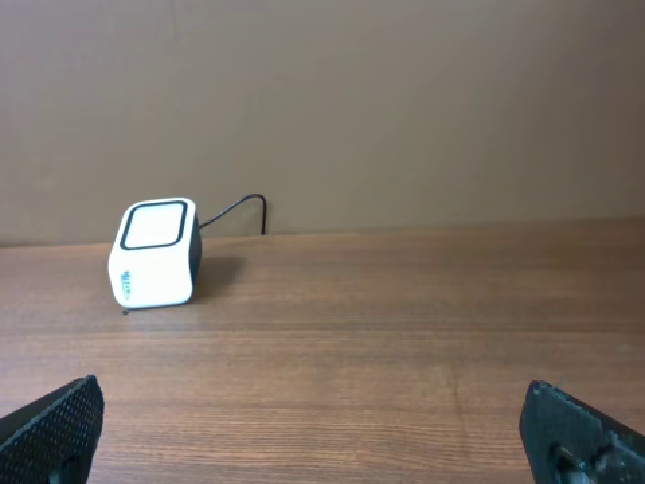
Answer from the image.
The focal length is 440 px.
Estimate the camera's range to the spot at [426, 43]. 519 mm
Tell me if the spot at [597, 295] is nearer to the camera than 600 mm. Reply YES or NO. YES
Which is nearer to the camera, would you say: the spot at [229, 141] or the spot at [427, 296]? the spot at [427, 296]
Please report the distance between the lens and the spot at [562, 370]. 355 mm
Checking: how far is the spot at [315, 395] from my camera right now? 348 mm
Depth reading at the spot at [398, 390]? 347 mm
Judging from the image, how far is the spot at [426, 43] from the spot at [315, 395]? 418 mm
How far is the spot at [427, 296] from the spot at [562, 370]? 146 mm
